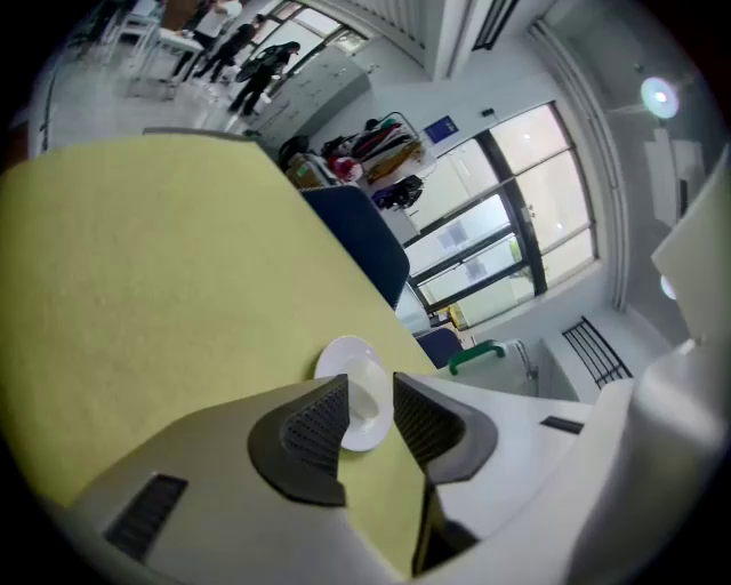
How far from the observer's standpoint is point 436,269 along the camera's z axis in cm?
324.5

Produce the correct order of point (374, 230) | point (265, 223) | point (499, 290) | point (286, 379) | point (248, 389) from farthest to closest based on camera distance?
point (499, 290) > point (374, 230) > point (265, 223) > point (286, 379) > point (248, 389)

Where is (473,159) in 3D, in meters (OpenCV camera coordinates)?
(1.750, -2.185, 2.164)

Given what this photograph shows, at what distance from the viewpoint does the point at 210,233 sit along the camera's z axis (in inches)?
5.78

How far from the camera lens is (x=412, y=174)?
207.8 cm

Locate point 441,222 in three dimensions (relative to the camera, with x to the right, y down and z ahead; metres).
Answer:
(1.308, -1.225, 2.789)

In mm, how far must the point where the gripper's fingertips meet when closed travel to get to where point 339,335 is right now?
148

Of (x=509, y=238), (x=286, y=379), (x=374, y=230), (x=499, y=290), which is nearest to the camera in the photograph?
(x=286, y=379)

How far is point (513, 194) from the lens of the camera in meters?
2.236

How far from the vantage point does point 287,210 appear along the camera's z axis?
27.5 centimetres

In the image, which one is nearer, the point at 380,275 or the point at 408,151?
the point at 380,275

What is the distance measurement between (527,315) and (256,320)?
4.564 metres

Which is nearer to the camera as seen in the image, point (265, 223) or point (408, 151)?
point (265, 223)

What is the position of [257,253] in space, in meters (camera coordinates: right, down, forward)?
(-0.137, -0.048, 0.193)

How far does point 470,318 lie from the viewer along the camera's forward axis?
11.808 ft

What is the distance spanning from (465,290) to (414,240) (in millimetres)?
1531

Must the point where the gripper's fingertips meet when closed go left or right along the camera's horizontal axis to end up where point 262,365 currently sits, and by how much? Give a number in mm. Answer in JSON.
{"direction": "left", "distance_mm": 108}

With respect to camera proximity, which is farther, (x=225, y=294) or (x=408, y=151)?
(x=408, y=151)

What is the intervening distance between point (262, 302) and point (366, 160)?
245.3 cm

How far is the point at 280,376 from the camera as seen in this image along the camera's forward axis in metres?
0.152

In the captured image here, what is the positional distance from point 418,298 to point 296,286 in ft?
11.923

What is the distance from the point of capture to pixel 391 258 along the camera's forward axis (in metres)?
0.451

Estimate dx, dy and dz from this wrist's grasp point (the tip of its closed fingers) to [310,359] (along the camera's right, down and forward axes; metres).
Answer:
(-0.075, 0.027, 0.080)

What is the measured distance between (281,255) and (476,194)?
3.388 m

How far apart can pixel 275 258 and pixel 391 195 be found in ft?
7.975

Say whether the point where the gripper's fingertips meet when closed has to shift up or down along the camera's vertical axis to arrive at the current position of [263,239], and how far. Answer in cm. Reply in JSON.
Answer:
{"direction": "up", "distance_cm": 12.4}

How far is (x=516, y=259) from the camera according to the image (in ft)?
9.140
